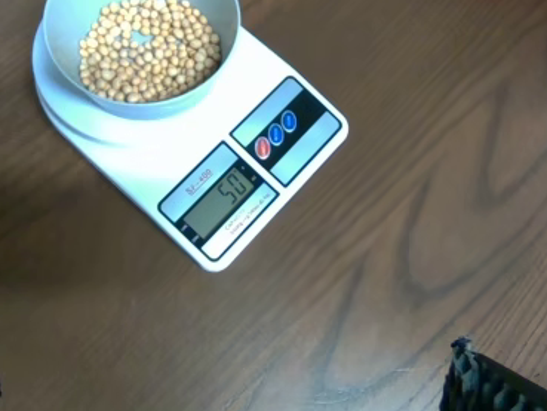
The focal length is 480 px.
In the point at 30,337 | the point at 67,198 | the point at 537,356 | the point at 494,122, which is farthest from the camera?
the point at 494,122

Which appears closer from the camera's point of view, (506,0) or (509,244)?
(509,244)

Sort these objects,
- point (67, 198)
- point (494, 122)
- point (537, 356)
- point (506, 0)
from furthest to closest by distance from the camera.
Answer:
point (506, 0)
point (494, 122)
point (537, 356)
point (67, 198)

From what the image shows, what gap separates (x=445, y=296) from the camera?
0.357 meters

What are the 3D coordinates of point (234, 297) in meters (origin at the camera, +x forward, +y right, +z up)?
(0.333, -0.027, -0.064)

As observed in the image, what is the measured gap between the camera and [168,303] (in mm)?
324

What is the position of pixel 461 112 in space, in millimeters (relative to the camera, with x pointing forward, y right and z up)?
(404, 150, 75)

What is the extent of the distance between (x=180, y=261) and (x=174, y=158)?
73 mm

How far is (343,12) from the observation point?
41.5cm

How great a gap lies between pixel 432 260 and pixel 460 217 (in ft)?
0.137

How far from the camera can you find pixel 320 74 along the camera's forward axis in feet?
1.293

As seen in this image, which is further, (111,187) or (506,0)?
(506,0)

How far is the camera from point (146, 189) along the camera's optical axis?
0.321 metres

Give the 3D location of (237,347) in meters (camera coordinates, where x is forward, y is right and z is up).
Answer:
(0.323, -0.025, -0.096)

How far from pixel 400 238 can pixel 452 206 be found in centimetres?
4.9

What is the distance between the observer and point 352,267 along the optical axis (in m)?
0.352

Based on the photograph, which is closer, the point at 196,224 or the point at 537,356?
the point at 196,224

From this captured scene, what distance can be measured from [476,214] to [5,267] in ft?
1.131

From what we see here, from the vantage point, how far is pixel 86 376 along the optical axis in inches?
11.90

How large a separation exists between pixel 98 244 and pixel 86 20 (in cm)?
15.4

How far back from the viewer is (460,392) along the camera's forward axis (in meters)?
0.098

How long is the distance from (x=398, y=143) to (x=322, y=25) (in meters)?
0.117

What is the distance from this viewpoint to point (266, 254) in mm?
345
